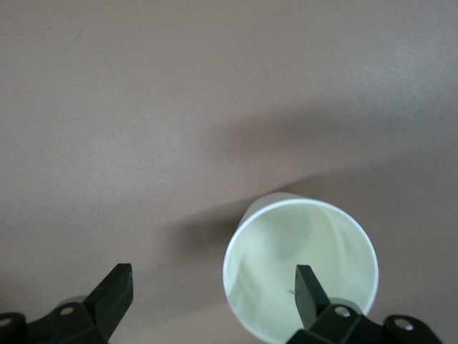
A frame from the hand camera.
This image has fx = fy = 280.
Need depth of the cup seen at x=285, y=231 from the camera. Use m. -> 0.218 m.
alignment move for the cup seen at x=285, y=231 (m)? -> 0.052 m right / 0.014 m up.
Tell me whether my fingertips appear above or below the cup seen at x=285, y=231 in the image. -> Below.
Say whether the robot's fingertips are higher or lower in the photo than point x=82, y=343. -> Higher.
